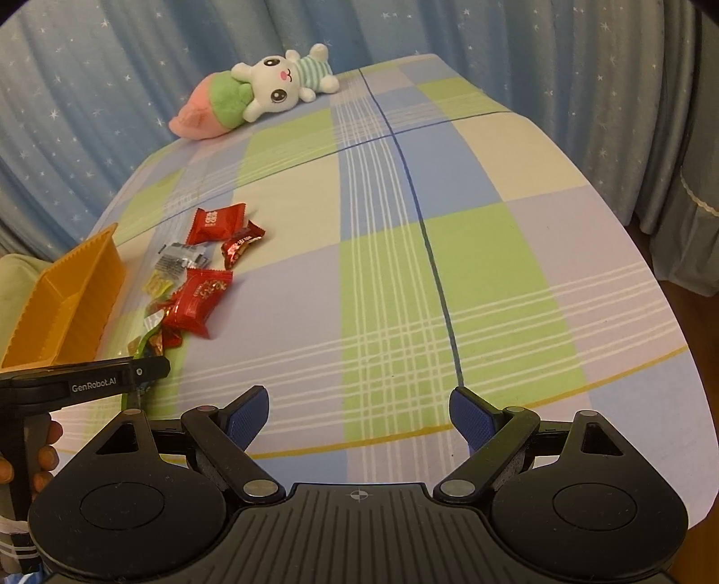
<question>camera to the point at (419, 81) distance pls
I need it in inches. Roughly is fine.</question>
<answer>Roughly 19 in</answer>
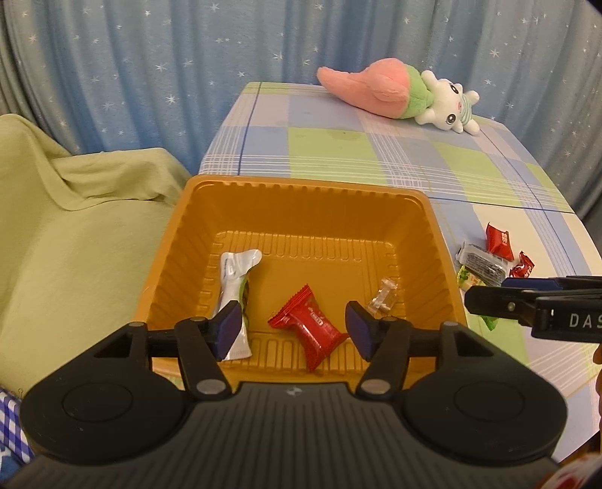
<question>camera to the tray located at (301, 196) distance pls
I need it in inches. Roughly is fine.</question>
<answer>Roughly 12 in</answer>
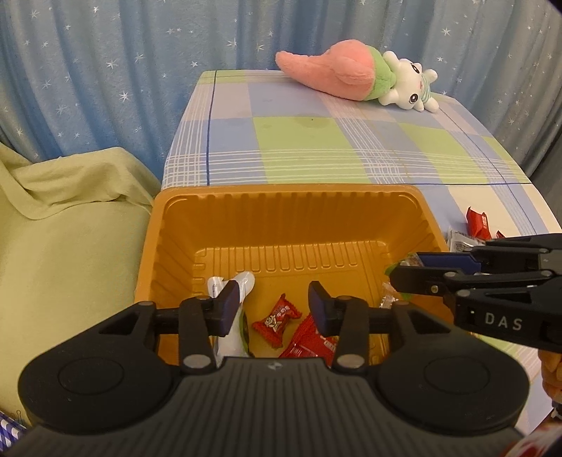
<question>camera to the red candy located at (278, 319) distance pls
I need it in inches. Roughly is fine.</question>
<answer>Roughly 8 in</answer>
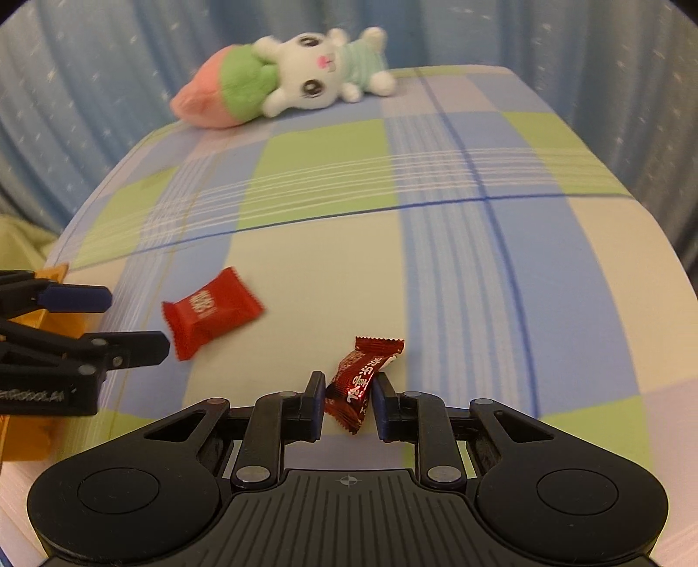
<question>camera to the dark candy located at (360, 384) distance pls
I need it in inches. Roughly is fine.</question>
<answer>Roughly 5 in</answer>
